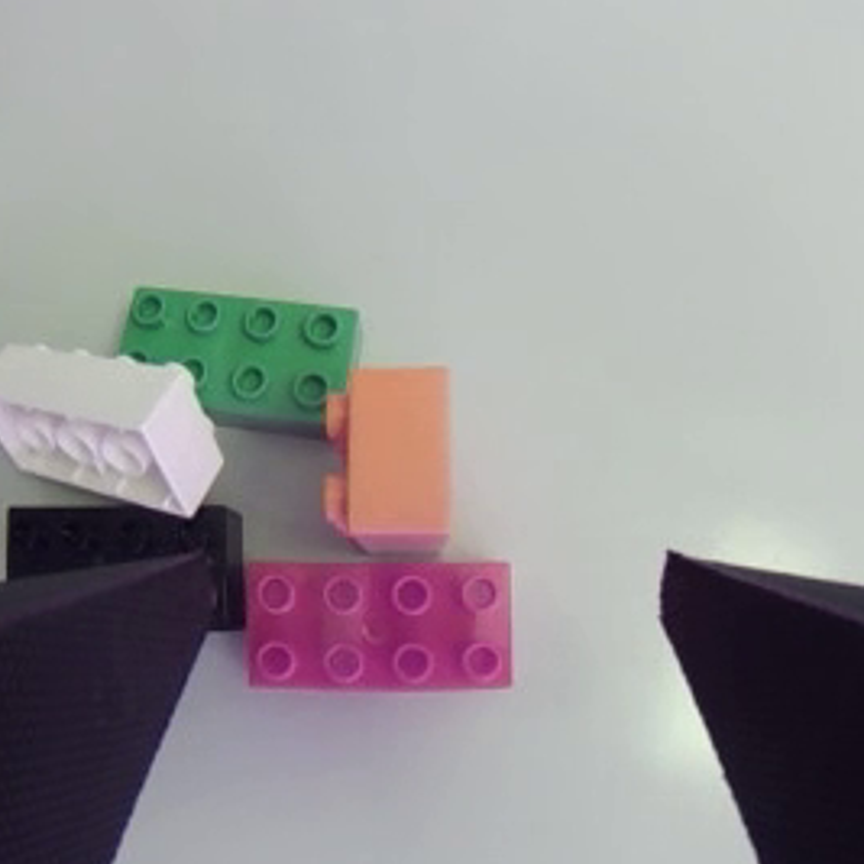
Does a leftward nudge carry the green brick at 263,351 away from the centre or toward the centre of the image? away from the centre
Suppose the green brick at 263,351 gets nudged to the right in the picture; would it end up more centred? yes
